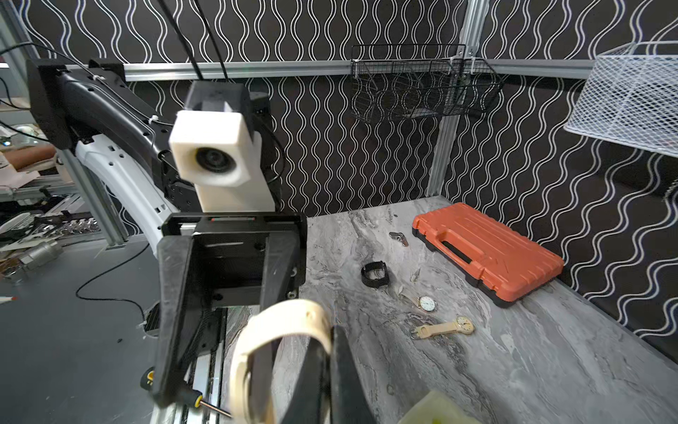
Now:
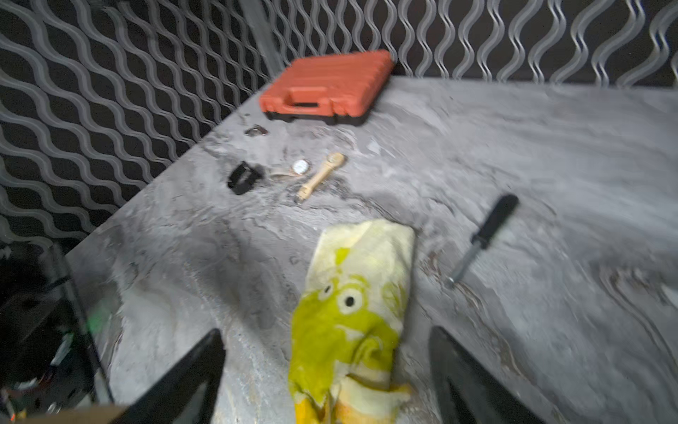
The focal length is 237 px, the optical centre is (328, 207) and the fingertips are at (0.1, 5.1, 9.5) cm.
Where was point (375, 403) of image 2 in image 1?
out of view
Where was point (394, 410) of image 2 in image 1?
out of view
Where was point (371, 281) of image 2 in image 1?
out of view
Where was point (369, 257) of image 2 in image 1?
out of view
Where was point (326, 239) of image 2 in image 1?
[431, 402]
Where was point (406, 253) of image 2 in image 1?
out of view
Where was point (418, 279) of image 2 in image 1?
out of view
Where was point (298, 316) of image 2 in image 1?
out of view
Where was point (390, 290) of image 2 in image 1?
out of view
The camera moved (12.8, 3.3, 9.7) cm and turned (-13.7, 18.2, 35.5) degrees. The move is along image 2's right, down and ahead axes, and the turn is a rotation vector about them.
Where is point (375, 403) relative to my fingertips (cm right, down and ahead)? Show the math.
Same point in image 1: out of view, so can't triangulate
Estimated depth ~ 19.0 cm
Right of the camera ~ 3.8 cm
Down from the camera ~ 14.7 cm
From the fingertips = (right, down, depth) - fingertips = (3.8, 14.7, 19.0) - (0.1, 5.1, 9.5) = (3.7, 9.6, 9.5) cm
If I closed now, would that point be between the fingertips? no
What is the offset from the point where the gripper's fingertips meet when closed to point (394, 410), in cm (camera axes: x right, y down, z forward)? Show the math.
Same point in image 1: out of view, so can't triangulate
Estimated depth ~ 19.2 cm
Right of the camera ~ 5.3 cm
Down from the camera ~ 15.4 cm
From the fingertips = (right, down, depth) - fingertips = (5.3, 15.4, 19.2) - (0.1, 5.1, 9.5) = (5.2, 10.3, 9.7) cm
If I closed now, would that point be between the fingertips? no
